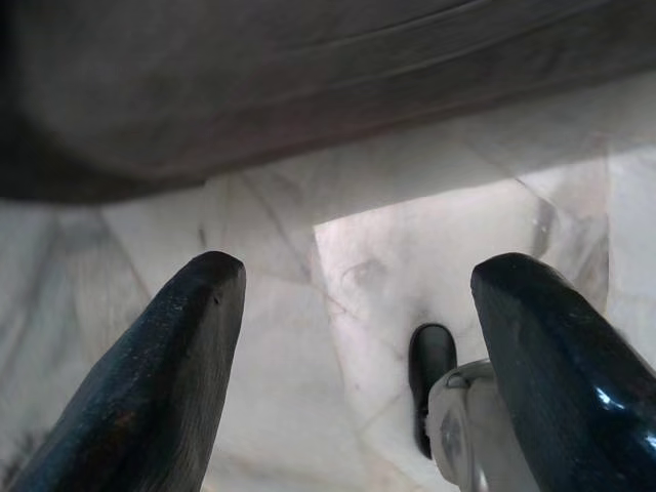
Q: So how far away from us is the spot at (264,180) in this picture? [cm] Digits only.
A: 67.6
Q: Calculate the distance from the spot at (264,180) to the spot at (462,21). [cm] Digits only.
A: 45.2
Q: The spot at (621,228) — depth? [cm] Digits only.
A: 61.6
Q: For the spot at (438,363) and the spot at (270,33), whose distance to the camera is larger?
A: spot at (438,363)
